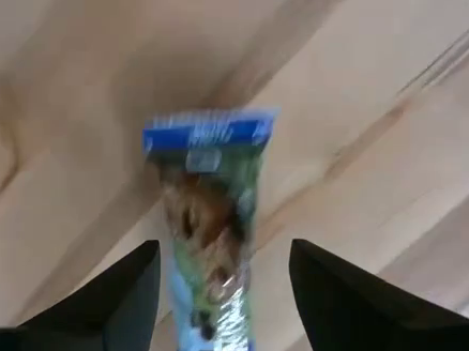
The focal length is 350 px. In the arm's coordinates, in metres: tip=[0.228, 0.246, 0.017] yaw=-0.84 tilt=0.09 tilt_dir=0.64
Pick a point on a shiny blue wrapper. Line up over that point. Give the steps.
Shiny blue wrapper: at (208, 193)
Spot straight below the gripper: (221, 237)
Error right in the picture ≈ -0.004 m
Error up in the picture ≈ 0.016 m
Picture right, in the arm's axes = (cos(yaw), sin(yaw)) = (cos(-0.84), sin(-0.84)) = (0.667, -0.745)
Picture up, in the arm's axes = (-sin(yaw), cos(yaw)) = (0.745, 0.667)
Move = error right × picture right + error up × picture up = -0.004 × (0.667, -0.745) + 0.016 × (0.745, 0.667) = (0.009, 0.014) m
New position = tip + move = (0.228, 0.246) + (0.009, 0.014) = (0.237, 0.260) m
Length of the move = √(0.009² + 0.014²) = 0.017 m
Lined up before moving (within 0.02 m)? 0.017 < 0.02, so yes
